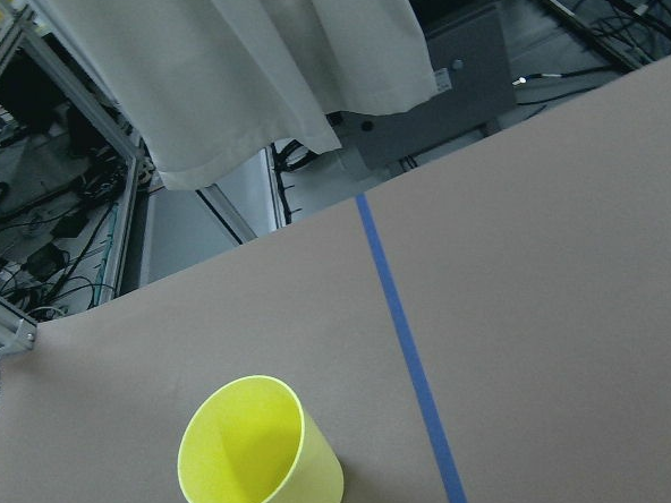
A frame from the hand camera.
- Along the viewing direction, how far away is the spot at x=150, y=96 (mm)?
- about 980 millimeters
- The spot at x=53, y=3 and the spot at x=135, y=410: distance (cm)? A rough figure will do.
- about 73 centimeters
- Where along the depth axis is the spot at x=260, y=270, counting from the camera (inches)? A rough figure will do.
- about 20 inches
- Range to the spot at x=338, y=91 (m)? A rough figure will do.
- about 1.08 meters
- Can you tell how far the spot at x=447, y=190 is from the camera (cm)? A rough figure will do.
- about 47 centimeters
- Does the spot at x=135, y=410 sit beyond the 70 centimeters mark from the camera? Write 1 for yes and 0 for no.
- 0
